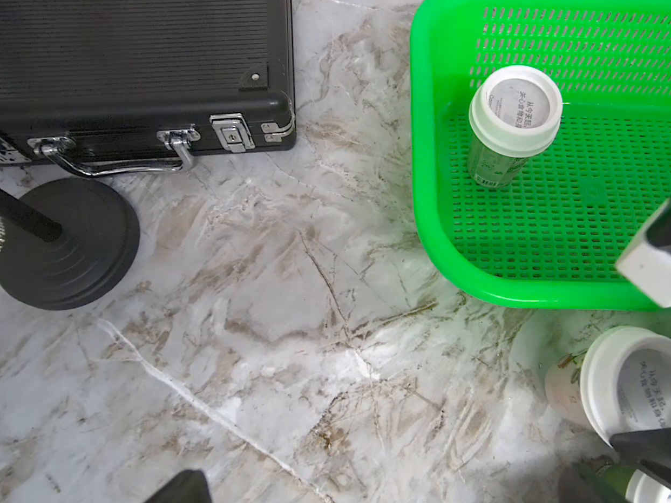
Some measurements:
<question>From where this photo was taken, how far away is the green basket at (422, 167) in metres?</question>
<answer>About 0.241 metres</answer>
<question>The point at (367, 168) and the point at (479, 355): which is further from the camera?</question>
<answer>The point at (367, 168)</answer>
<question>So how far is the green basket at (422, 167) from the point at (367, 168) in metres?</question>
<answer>About 0.122 metres</answer>
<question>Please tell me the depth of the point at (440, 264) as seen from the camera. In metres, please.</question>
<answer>About 0.215 metres</answer>
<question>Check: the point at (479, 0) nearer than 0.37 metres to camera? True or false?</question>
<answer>True</answer>
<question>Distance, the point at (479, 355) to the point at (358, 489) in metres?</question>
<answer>About 0.136 metres</answer>
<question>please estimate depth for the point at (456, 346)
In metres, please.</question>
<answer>About 0.290 metres</answer>
